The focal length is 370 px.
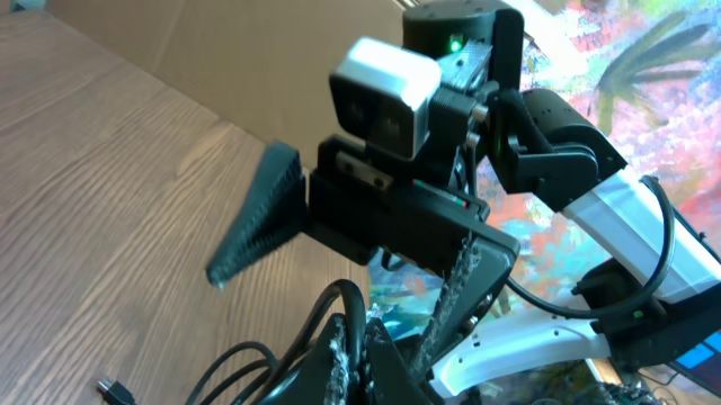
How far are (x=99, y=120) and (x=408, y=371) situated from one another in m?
0.72

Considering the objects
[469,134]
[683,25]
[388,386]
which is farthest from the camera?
[683,25]

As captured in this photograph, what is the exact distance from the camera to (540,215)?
1044 mm

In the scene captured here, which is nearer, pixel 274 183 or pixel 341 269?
pixel 274 183

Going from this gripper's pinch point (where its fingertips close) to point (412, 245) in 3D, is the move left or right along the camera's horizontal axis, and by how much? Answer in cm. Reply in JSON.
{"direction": "right", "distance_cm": 3.0}

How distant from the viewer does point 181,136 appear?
712mm

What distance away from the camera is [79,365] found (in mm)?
377

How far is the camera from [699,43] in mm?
755

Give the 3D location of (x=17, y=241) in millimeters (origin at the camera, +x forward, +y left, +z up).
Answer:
(417, 396, -44)

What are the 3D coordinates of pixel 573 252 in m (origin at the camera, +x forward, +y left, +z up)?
(1.130, -0.660, -0.154)

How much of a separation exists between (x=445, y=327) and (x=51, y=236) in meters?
0.51

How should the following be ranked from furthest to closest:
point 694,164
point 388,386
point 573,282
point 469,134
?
point 573,282 > point 694,164 > point 469,134 > point 388,386

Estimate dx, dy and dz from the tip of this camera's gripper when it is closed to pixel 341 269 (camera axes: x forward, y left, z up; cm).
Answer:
(65.2, 3.9, -10.1)

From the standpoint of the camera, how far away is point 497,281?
164 millimetres

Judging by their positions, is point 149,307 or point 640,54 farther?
point 640,54

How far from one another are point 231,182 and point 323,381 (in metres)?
0.70

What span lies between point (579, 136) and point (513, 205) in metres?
0.83

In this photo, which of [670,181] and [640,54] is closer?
[640,54]

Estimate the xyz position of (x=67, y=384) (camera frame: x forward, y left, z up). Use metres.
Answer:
(0.361, 0.293, -0.180)

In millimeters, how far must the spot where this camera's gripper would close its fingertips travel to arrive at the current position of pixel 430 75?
103

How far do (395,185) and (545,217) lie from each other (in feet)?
3.27

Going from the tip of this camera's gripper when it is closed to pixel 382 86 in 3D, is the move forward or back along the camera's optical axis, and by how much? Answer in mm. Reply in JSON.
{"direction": "forward", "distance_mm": 50}

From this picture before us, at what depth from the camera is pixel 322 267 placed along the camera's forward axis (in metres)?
0.72

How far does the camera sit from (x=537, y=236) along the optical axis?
1.09 metres

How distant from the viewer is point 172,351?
44.2 cm

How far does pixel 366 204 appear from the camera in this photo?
0.699ft

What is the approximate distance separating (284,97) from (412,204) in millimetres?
699
